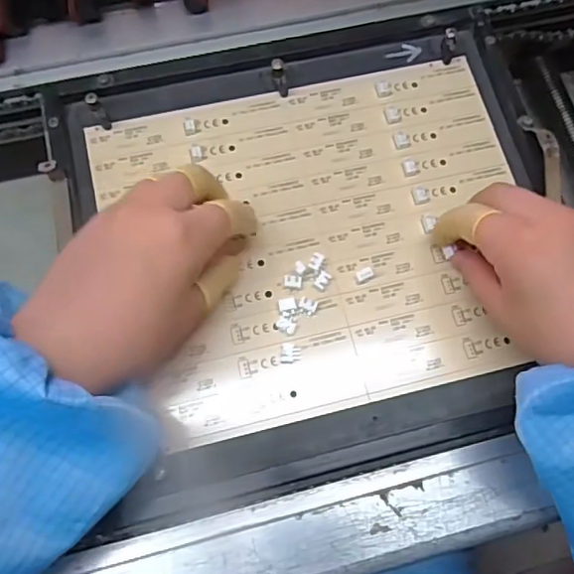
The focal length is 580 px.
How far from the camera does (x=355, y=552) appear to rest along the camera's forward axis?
0.968 ft

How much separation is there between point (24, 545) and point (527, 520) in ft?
0.804

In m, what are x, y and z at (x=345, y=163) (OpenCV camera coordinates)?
(0.037, -0.079, 0.369)

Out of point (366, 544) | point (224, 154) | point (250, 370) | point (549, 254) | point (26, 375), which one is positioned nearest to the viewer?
point (26, 375)

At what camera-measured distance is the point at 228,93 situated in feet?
1.248

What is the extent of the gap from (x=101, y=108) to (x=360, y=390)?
0.780 ft

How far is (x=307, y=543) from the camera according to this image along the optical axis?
295 mm

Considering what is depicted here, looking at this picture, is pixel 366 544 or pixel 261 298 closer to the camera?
pixel 366 544

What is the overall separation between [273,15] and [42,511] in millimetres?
327

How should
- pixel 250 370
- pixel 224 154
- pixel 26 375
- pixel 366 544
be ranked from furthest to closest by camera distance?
1. pixel 224 154
2. pixel 250 370
3. pixel 366 544
4. pixel 26 375

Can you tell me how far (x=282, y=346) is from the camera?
332mm

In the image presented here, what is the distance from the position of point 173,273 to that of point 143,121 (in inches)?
6.20

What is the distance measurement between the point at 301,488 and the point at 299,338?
0.082 m

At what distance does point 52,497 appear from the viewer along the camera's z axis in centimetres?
24.1

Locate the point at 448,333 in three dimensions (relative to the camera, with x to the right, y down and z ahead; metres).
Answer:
(0.096, 0.027, 0.341)

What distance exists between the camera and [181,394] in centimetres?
32.3

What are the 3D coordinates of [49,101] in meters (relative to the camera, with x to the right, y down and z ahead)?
(-0.150, -0.117, 0.364)

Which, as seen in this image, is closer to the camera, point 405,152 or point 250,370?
point 250,370

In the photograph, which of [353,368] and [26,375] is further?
[353,368]

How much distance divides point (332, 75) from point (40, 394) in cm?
28.3

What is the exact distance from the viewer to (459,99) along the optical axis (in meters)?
0.386

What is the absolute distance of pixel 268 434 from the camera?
1.041 ft

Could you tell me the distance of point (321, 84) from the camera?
1.262 feet
